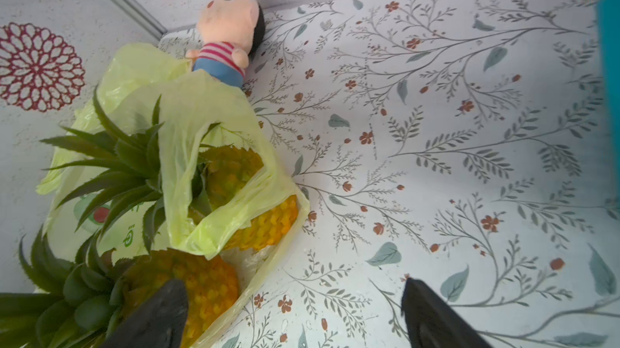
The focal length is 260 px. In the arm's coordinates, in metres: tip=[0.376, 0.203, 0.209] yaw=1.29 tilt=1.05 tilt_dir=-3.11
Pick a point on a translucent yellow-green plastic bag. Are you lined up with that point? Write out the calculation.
Translucent yellow-green plastic bag: at (190, 105)
Where the gripper would land if lowered vertically: (395, 300)
Error right in the picture ≈ -0.091 m
Error up in the picture ≈ 0.116 m
Picture right, in the arm's axes = (cos(yaw), sin(yaw)) = (cos(1.29), sin(1.29)) = (0.277, 0.961)
Picture up, in the arm's axes = (-sin(yaw), cos(yaw)) = (-0.961, 0.277)
Move = error right * picture right + error up * picture up = -0.091 * (0.277, 0.961) + 0.116 * (-0.961, 0.277) = (-0.137, -0.055) m
New position = tip + move = (0.376, 0.203) + (-0.137, -0.055) = (0.239, 0.148) m
Distance to move = sqrt((-0.137)^2 + (-0.055)^2) = 0.148 m
Lined up (within 0.02 m)? 0.148 >= 0.02, so no
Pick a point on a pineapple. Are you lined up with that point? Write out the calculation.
Pineapple: at (58, 323)
Where the gripper would land if lowered vertically: (395, 300)
Error right in the picture ≈ -0.199 m
Error up in the picture ≈ -0.015 m
Picture right, in the arm's axes = (cos(yaw), sin(yaw)) = (cos(1.29), sin(1.29)) = (0.277, 0.961)
Picture up, in the arm's axes = (-sin(yaw), cos(yaw)) = (-0.961, 0.277)
Move = error right * picture right + error up * picture up = -0.199 * (0.277, 0.961) + (-0.015) * (-0.961, 0.277) = (-0.041, -0.195) m
New position = tip + move = (0.376, 0.203) + (-0.041, -0.195) = (0.335, 0.008) m
Distance to move = sqrt((-0.041)^2 + (-0.195)^2) = 0.199 m
Lined up (within 0.02 m)? 0.199 >= 0.02, so no
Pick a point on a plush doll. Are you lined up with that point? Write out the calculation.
Plush doll: at (232, 19)
Where the gripper would land if lowered vertically: (395, 300)
Error right in the picture ≈ -0.168 m
Error up in the picture ≈ 0.366 m
Picture right, in the arm's axes = (cos(yaw), sin(yaw)) = (cos(1.29), sin(1.29)) = (0.277, 0.961)
Picture up, in the arm's axes = (-sin(yaw), cos(yaw)) = (-0.961, 0.277)
Move = error right * picture right + error up * picture up = -0.168 * (0.277, 0.961) + 0.366 * (-0.961, 0.277) = (-0.398, -0.060) m
New position = tip + move = (0.376, 0.203) + (-0.398, -0.060) = (-0.022, 0.143) m
Distance to move = sqrt((-0.398)^2 + (-0.060)^2) = 0.402 m
Lined up (within 0.02 m)? 0.402 >= 0.02, so no
